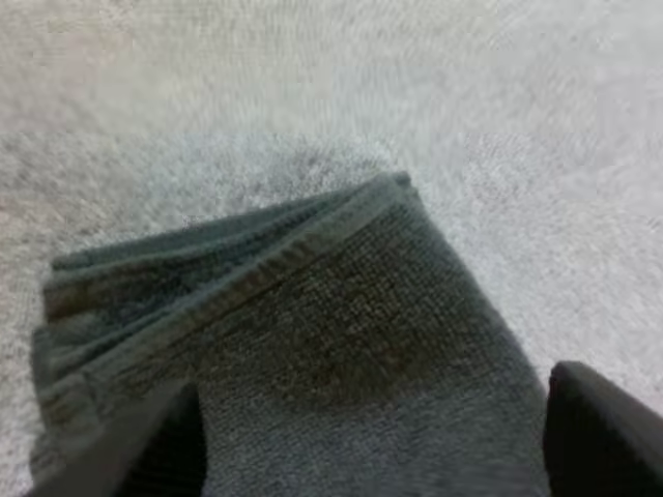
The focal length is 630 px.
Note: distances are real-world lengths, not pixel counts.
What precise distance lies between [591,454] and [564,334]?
15.2 centimetres

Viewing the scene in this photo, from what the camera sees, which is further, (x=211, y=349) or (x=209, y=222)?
(x=209, y=222)

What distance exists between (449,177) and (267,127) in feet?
0.219

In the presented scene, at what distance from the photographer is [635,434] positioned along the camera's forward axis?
0.240ft

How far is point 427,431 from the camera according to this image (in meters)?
0.183

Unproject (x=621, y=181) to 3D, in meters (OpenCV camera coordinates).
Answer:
(0.101, -0.028, 0.232)

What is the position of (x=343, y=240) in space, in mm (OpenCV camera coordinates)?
(0, -6, 182)

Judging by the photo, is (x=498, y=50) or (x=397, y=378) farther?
(x=498, y=50)

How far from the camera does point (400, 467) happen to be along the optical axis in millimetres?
183

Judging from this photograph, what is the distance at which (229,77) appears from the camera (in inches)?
8.73

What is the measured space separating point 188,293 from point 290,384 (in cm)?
4.3

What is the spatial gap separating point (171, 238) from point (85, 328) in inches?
1.51

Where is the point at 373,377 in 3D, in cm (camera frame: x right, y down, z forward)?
(0.8, 3.4, 18.4)

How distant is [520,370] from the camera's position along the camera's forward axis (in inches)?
7.21

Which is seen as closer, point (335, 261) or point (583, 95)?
point (335, 261)

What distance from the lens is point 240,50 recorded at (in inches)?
8.76

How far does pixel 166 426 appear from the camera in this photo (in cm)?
8.6

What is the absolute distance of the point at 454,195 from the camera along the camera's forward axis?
0.743 feet

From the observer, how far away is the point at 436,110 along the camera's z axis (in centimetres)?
22.7

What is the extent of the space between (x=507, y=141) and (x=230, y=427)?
0.137 metres

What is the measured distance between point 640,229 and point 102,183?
0.628 ft
